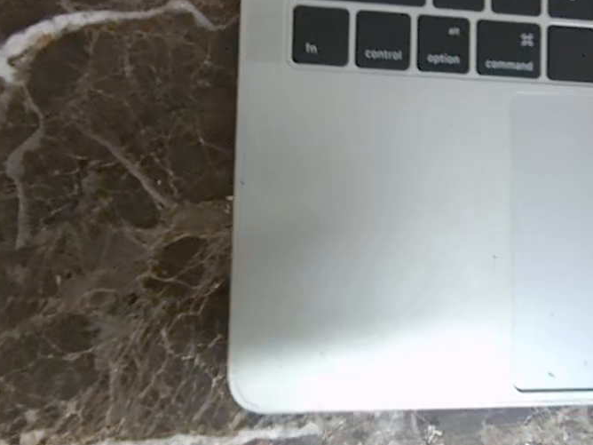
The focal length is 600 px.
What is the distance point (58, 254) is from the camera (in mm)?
176

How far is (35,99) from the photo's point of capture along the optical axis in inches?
6.87

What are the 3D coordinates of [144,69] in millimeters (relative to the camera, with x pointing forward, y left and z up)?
(177, 44, 43)

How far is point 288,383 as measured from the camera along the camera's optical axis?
177mm

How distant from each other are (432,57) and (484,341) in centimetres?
8.2

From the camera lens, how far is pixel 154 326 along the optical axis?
7.03 inches

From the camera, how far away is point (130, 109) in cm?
17.7

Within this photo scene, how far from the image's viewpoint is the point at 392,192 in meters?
0.18

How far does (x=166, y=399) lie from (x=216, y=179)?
0.06 m

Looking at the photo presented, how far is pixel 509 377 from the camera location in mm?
181

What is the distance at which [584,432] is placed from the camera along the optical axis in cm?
19.0

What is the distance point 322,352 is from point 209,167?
6.1 centimetres

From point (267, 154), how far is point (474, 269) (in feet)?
0.23

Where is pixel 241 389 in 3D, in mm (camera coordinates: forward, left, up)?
(176, 15, -44)

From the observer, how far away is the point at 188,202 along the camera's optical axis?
17.9 centimetres

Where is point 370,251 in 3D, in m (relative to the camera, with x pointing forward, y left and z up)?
(0.177, -0.022, -0.008)

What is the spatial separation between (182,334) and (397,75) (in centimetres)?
9.5
